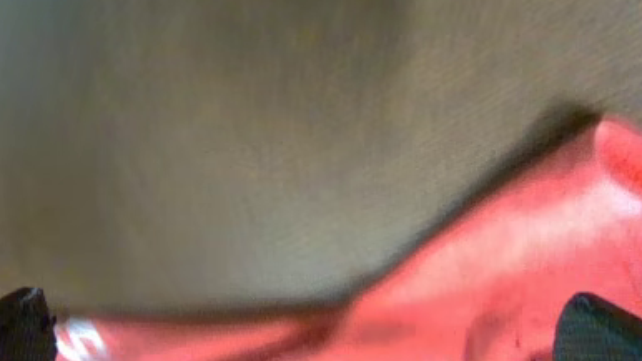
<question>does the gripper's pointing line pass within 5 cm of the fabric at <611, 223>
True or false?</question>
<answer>False.</answer>
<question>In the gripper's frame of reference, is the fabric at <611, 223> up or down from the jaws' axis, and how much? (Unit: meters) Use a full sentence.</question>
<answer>In the gripper frame, the vertical correction needed to align with the fabric at <611, 223> is 0.026 m down.</answer>
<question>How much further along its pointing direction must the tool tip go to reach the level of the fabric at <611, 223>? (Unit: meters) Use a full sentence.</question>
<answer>Counting only the direction the gripper points, the fabric at <611, 223> is ahead of the jaw tips by 0.065 m.</answer>
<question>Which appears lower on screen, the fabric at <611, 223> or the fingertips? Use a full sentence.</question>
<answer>The fingertips are lower in the image.</answer>
